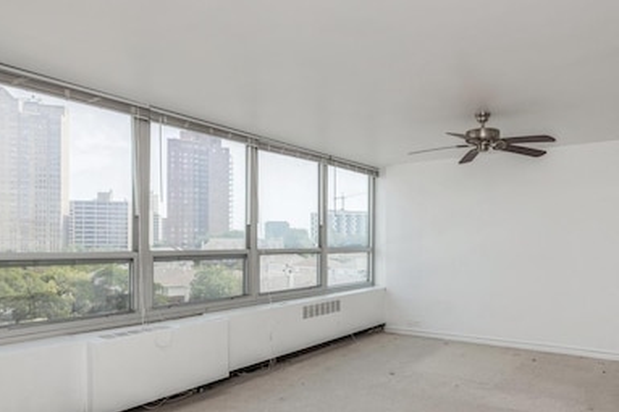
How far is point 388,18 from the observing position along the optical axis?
7.92 feet

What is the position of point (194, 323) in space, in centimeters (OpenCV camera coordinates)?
(-94, 100, 390)

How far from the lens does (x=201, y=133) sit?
459 centimetres

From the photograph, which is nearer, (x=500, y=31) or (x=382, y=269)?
(x=500, y=31)

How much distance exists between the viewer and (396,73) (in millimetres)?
3155

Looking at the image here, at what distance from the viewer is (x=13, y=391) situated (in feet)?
9.51

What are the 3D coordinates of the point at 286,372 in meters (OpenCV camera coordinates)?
(-0.21, 1.69, 4.53)

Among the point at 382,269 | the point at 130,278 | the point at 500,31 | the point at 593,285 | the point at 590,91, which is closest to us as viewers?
the point at 500,31

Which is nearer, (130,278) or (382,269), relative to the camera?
(130,278)

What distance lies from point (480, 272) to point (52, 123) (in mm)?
4709

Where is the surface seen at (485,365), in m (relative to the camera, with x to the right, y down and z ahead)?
(1.86, 1.68, 4.50)

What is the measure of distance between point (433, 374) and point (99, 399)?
289cm

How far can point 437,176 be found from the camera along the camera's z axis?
613cm

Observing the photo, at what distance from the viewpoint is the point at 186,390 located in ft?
12.5

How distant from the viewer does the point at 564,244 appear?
5.02m

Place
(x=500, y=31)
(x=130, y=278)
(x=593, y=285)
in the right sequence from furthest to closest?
(x=593, y=285)
(x=130, y=278)
(x=500, y=31)

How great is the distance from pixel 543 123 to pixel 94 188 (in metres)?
3.95

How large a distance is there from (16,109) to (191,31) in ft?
5.03

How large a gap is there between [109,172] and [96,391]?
1.68 m

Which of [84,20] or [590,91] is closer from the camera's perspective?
[84,20]

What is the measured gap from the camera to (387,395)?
12.2ft

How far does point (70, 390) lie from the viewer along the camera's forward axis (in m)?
3.15

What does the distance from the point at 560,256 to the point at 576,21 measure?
11.4ft
